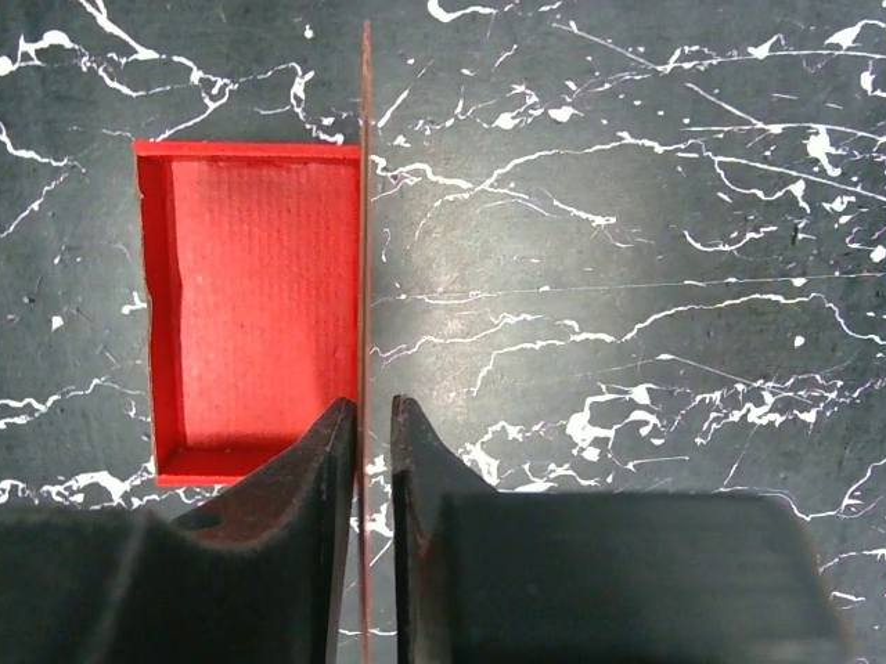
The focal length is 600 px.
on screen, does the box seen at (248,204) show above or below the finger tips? The box seen at (248,204) appears above the finger tips in the image.
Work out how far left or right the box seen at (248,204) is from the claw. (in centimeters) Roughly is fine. About 5 cm left.
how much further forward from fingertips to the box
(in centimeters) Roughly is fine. Looks like 11 cm.
